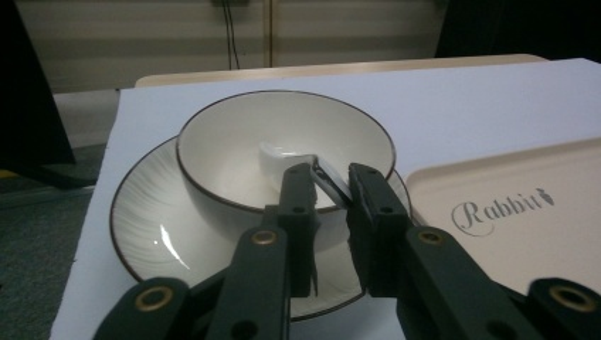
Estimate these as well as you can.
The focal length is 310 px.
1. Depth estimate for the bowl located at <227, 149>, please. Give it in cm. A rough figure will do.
19 centimeters
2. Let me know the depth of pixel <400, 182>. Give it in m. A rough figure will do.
0.21 meters
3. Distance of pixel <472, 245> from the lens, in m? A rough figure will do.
0.21 meters
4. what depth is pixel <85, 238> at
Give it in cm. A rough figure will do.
20 centimeters
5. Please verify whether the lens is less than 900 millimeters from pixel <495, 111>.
Yes
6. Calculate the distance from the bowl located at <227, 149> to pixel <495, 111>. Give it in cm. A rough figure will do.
35 centimeters
